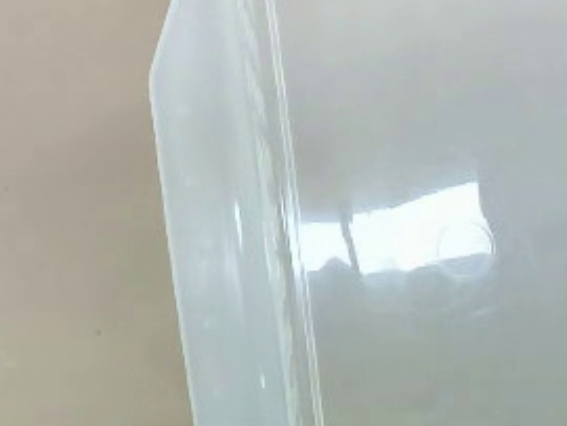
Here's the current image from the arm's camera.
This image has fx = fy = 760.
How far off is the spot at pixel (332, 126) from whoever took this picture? 19.2 cm
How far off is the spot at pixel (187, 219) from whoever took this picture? 10.2 cm
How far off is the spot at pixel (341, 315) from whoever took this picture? 19.5 cm
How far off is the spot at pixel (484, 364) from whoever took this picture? 19.4 cm
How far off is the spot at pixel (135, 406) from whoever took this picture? 22.1 cm
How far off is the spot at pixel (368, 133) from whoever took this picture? 19.2 cm
